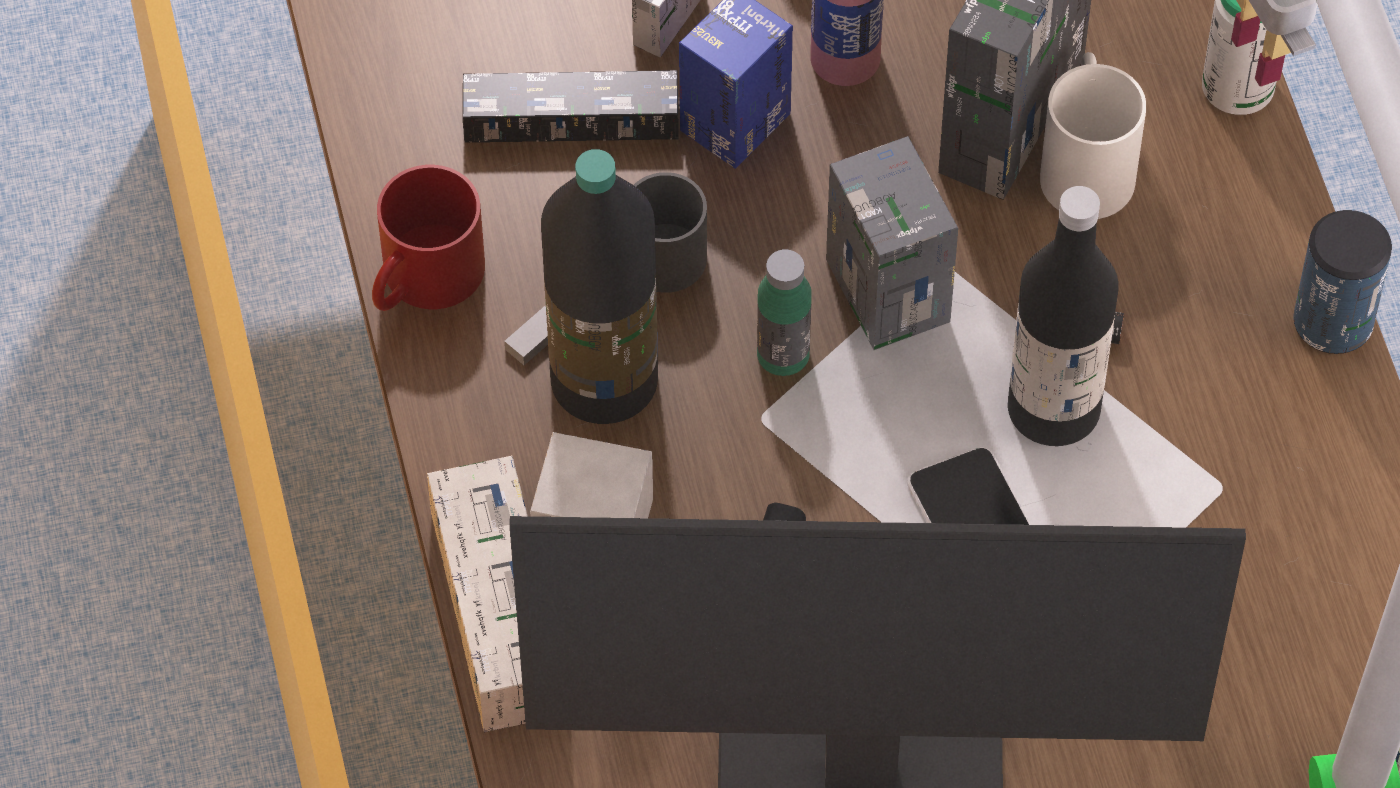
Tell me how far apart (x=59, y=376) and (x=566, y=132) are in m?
0.834

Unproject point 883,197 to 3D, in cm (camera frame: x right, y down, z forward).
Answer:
(14.6, -15.7, 357.1)

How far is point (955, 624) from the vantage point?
10.492 feet

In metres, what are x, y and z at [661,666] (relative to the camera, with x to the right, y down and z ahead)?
(-0.028, 0.199, 3.264)

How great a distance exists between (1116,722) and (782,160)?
66.6 cm

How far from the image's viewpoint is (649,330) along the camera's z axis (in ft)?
11.650

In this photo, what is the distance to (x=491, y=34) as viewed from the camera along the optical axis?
12.569ft

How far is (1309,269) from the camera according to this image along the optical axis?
3.590 m

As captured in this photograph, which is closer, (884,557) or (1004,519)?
(884,557)

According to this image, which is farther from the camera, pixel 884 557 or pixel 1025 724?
pixel 1025 724

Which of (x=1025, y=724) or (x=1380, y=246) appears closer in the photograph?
(x=1025, y=724)

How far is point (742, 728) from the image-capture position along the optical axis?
3348 mm

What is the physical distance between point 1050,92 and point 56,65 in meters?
1.317

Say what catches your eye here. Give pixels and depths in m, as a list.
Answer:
- block [529, 338]: 3.658 m
- mug [1093, 134]: 3.760 m

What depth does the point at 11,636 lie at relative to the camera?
4238 mm

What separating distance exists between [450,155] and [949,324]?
448mm

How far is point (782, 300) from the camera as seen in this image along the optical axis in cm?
356.5

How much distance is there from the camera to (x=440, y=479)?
3.528 metres
